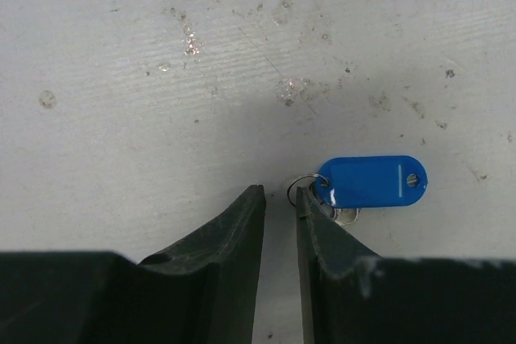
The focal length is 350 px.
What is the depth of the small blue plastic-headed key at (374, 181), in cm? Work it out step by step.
Real size ≈ 4.9 cm
Edge pixels: (315, 184), (427, 180)
Size in pixels = sqrt((427 - 315)^2 + (184 - 180)^2) = 112 px
Distance = focal length * real size / size in pixels = 350 * 4.9 / 112 = 15.3 cm
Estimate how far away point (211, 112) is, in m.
0.145
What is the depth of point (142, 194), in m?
0.147
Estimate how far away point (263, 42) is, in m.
0.143
